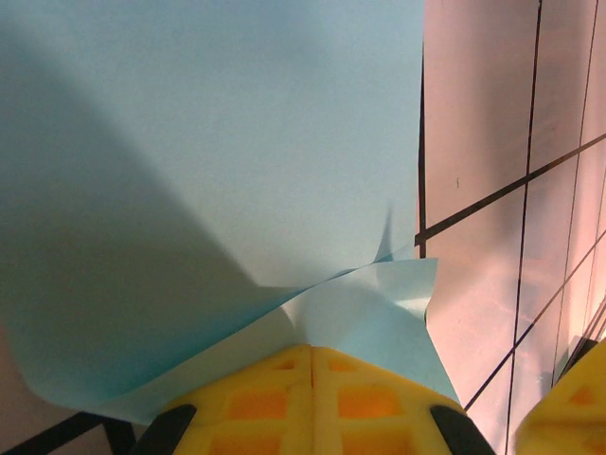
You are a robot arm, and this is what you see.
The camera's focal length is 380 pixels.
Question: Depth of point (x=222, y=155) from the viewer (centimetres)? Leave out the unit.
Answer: 7.1

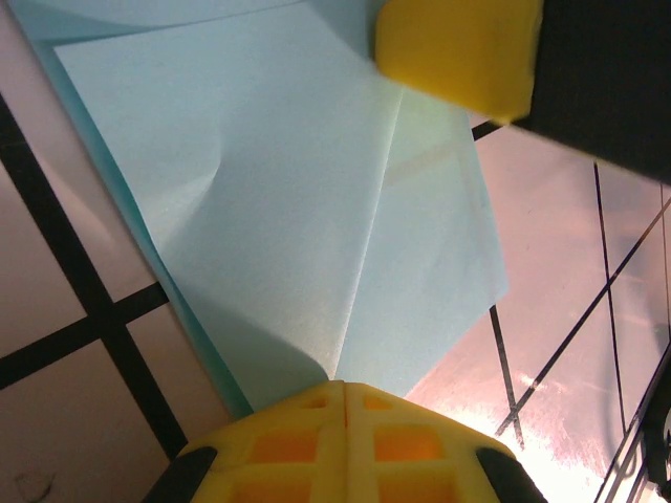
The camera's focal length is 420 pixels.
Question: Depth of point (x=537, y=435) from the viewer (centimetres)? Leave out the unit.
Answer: 16.4

